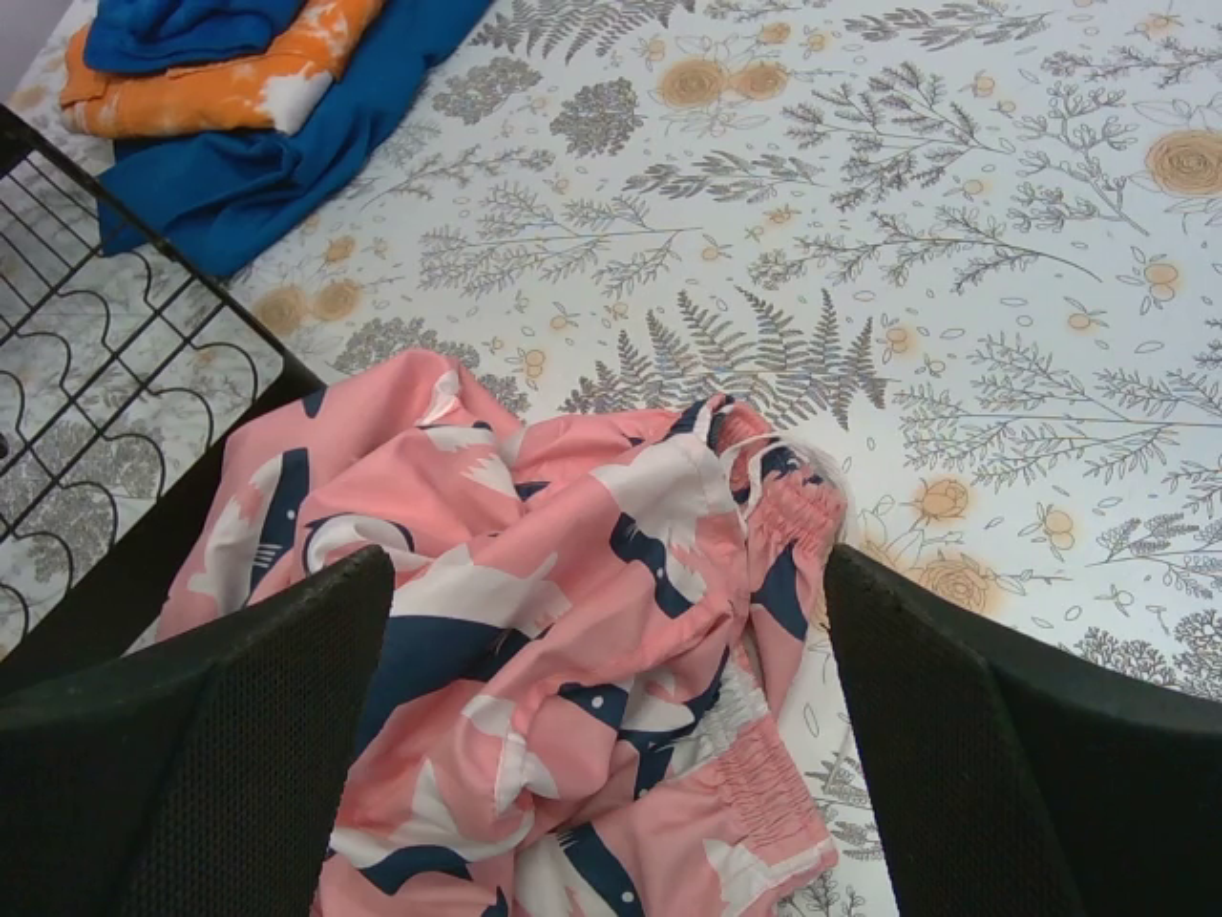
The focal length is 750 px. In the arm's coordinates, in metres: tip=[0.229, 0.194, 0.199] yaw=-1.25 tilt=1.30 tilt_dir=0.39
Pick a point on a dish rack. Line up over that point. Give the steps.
Dish rack: pixel (134, 362)
Where the gripper would land: (710, 675)
Error right in the picture ≈ -0.335 m
Error up in the picture ≈ 0.194 m
Picture right, in the arm's axes = (cos(yaw), sin(yaw)) = (cos(-1.25), sin(-1.25)) = (0.315, -0.949)
Picture up, in the arm's axes = (-sin(yaw), cos(yaw)) = (0.949, 0.315)
Move = error right * picture right + error up * picture up = -0.335 * (0.315, -0.949) + 0.194 * (0.949, 0.315) = (0.079, 0.379) m
New position = tip + move = (0.229, 0.194) + (0.079, 0.379) = (0.308, 0.573) m
Distance to move = sqrt(0.079^2 + 0.379^2) = 0.387 m
Lined up before moving (within 0.02 m)? 0.387 >= 0.02, so no
